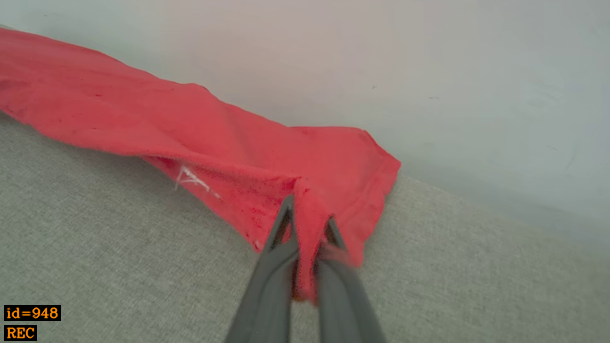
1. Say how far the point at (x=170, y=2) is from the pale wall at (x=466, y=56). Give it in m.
They're about 0.381 m apart.
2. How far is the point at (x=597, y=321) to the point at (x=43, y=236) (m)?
Roughly 0.339 m in a straight line.
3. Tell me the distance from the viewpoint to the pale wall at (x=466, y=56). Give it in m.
It's roughly 0.322 m from the lens.
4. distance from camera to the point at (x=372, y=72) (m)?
Estimated at 0.373 m.
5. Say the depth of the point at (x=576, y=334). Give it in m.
It's roughly 0.176 m from the lens.
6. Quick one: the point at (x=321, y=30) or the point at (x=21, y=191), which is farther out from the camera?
Probably the point at (x=321, y=30).
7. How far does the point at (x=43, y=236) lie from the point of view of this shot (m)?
It's 0.169 m away.
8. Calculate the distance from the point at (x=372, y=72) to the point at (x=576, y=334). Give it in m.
The distance is about 0.303 m.
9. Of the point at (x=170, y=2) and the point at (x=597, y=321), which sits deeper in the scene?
It would be the point at (x=170, y=2).
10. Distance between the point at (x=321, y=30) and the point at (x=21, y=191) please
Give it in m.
0.320 m
